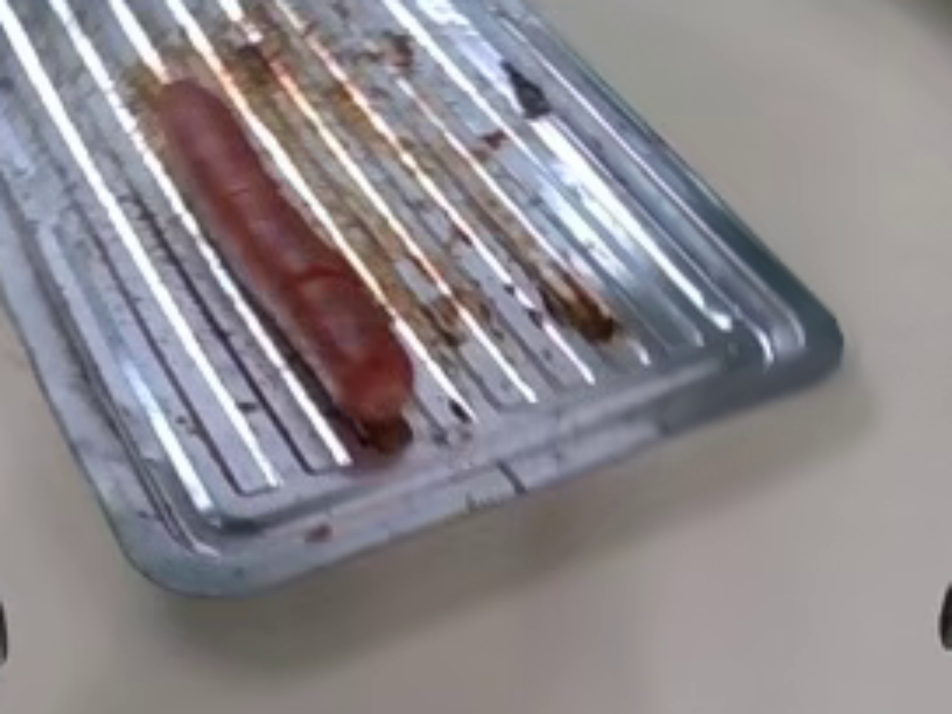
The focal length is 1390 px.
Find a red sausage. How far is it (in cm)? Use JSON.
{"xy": [299, 278], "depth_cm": 26.2}
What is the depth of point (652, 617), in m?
0.243
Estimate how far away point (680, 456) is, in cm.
27.0
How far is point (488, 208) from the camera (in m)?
0.295
